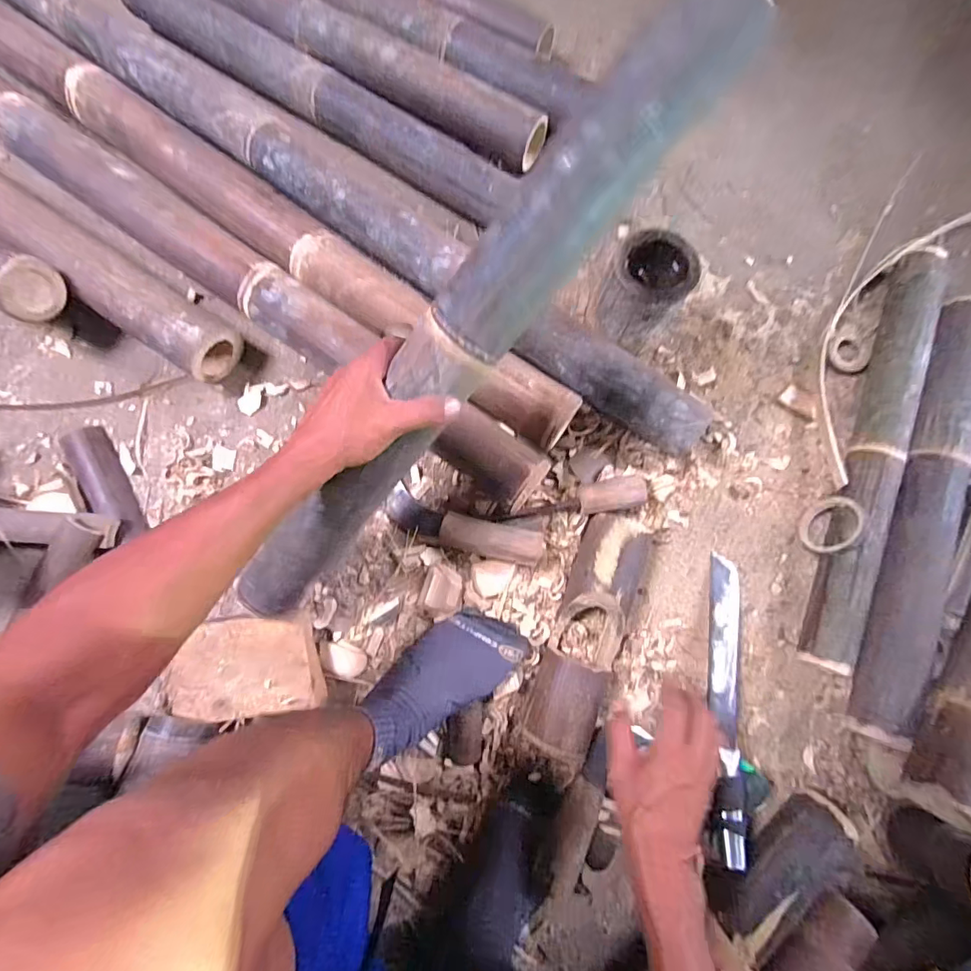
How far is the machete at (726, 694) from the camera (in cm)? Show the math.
Edge pixels: (722, 555), (728, 871)
Physical size ~ 36.9 cm
Size in the image = sqrt((728 - 722)**2 + (871 - 555)**2) = 316 px
Focal length ~ 470 px
Depth = focal length * physical size / size in the image = 470 * 36.9 / 316 = 54.9 cm
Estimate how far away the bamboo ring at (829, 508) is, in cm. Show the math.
Edge pixels: (798, 525), (865, 525)
Physical size ~ 8.3 cm
Size in the image = 865 - 798 = 67 px
Depth = focal length * physical size / size in the image = 470 * 8.3 / 67 = 58.2 cm
